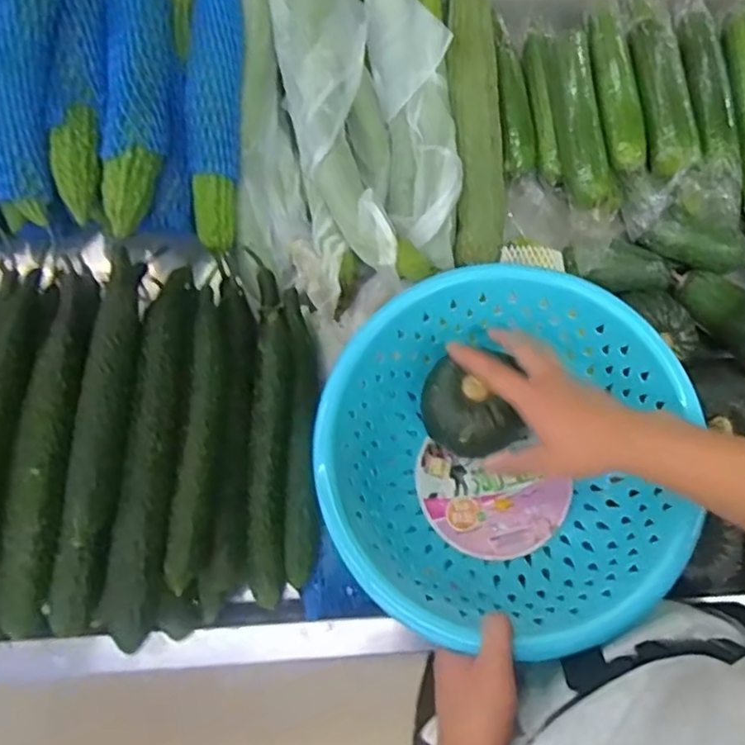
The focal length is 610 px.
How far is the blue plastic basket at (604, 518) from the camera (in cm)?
55.9
